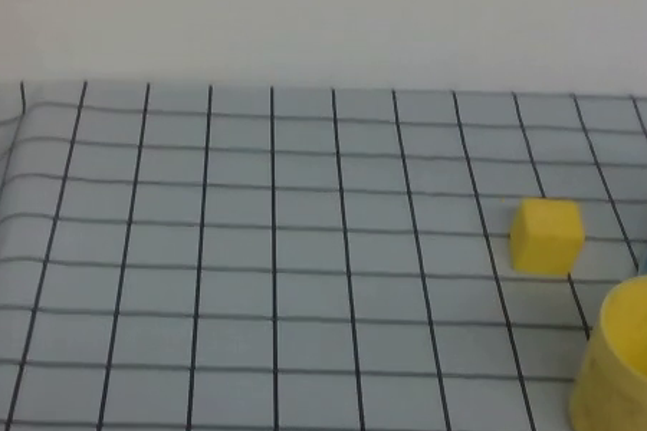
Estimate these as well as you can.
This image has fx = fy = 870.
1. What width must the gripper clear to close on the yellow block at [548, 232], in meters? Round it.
I'd say 0.05m.
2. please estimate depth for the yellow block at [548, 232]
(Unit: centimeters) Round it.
I'd say 58cm.
